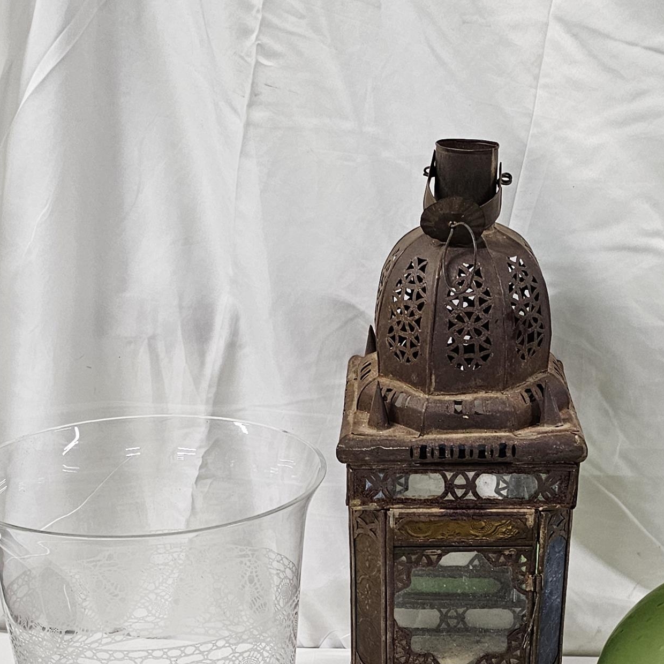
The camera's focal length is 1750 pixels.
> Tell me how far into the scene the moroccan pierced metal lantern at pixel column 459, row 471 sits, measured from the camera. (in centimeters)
Depth: 98 centimeters.
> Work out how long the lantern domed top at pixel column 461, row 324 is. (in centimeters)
Around 18 centimeters long.
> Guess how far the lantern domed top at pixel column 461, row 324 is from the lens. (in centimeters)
The lantern domed top at pixel column 461, row 324 sits about 97 centimeters away.
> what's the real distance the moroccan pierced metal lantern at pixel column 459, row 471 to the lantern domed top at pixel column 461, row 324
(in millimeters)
Around 82 millimeters, point to point.
